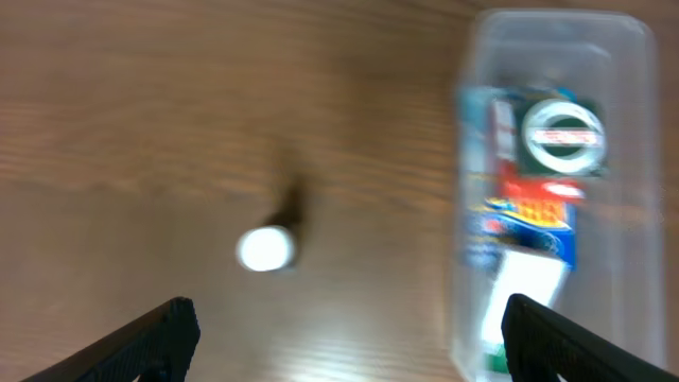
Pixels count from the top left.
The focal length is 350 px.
**Question:** Is the gripper's right side, from the camera's view, the side facing the white cap seen at x=265, y=247?
**Answer:** No.

**Question:** Should the camera pan right to bring the container seen at x=578, y=52 to the centre of the shot?
**Answer:** Yes.

